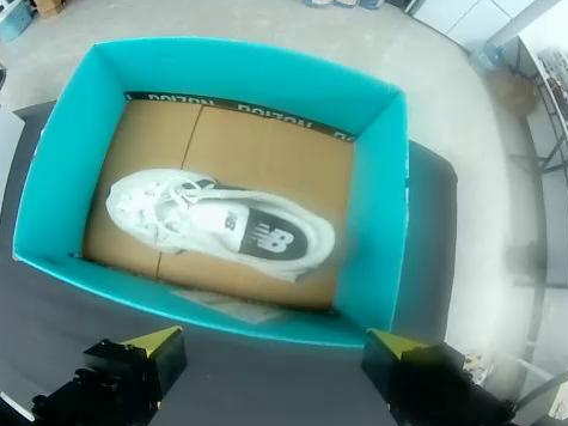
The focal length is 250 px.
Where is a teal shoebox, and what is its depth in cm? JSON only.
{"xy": [313, 89], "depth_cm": 27.4}
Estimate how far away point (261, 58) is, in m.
0.233
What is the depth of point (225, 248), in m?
0.255
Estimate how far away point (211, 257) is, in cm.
33.9
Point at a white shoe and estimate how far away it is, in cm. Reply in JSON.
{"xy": [175, 211], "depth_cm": 25.5}
